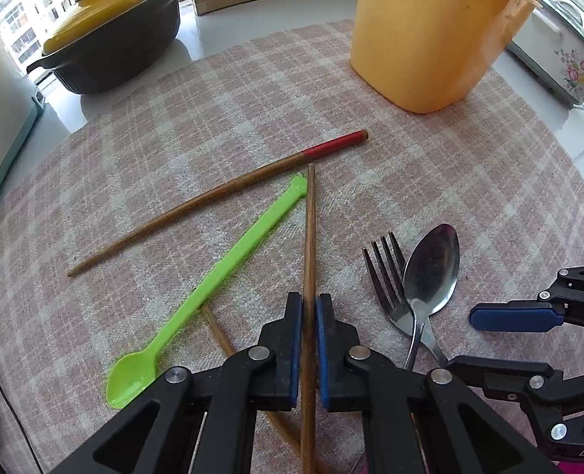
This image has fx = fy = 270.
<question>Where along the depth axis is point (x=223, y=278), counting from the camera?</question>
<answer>13.3 cm</answer>
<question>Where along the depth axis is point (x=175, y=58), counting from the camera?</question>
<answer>20.3 cm</answer>
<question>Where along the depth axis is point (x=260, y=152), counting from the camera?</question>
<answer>16.1 cm</answer>
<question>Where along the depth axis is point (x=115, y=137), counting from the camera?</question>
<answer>16.7 cm</answer>
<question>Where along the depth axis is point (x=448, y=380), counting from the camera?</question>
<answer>6.0 cm</answer>
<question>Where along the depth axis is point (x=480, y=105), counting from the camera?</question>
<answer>19.4 cm</answer>
